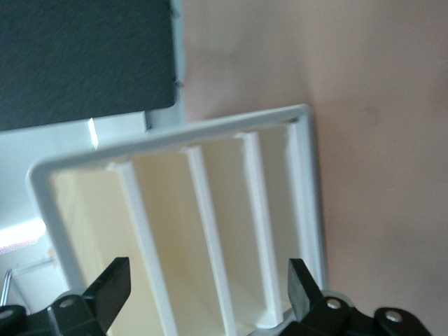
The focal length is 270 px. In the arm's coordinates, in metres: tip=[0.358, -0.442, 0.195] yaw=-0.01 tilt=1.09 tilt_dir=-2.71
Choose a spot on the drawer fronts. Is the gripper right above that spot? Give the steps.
Drawer fronts: at (210, 210)
Where the gripper would land: (398, 185)
Gap right in the image: about -0.105 m
Gap up in the image: about -0.036 m
Image right, in the arm's axes = (cos(yaw), sin(yaw)) = (cos(-0.01), sin(-0.01)) = (1.000, -0.010)
Image up, in the arm's axes = (-sin(yaw), cos(yaw)) = (0.010, 1.000)
Move = gap right * image right + gap up * image up = -0.105 * (1.000, -0.010) + (-0.036) * (0.010, 1.000) = (-0.105, -0.035) m
Goal = tip + move = (0.358, -0.442) + (-0.105, -0.035) = (0.253, -0.477) m
Length of the move = sqrt((-0.105)^2 + (-0.035)^2) = 0.111 m
Lined up (within 0.02 m)? 0.111 >= 0.02, so no
